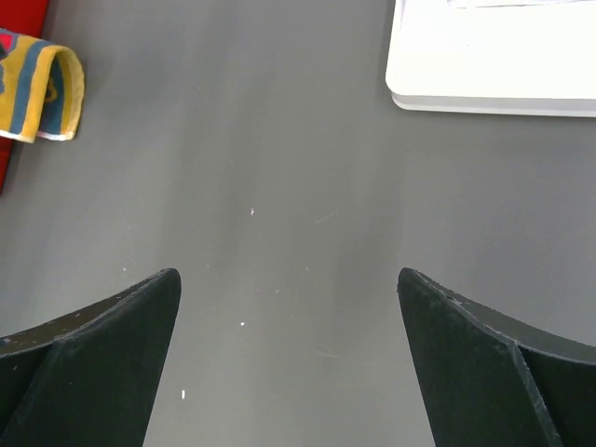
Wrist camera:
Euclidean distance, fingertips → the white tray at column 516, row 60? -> Around 27.1 cm.
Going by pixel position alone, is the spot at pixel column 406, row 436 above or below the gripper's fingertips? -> Below.
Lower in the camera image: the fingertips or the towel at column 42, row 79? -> The fingertips.
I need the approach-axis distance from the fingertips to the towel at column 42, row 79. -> Around 30.0 cm.
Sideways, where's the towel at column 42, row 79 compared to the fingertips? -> 27.7 cm to the left.
